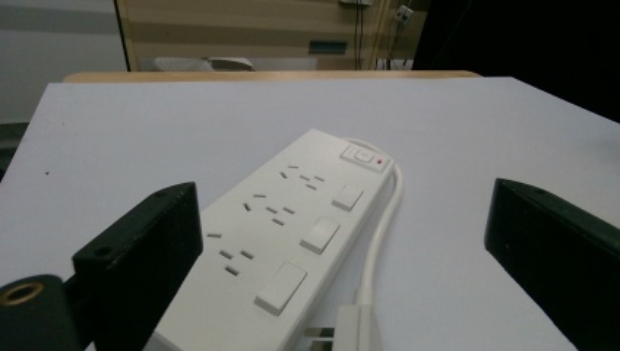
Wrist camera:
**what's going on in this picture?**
a white power strip with switches and its cord lies on a white tabletop, with black gripper fingers reaching in from both sides.

**What depth does the camera see the power strip located at x=293, y=236 at in inches? A rough figure will do.**
7

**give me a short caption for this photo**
white power strip on a table

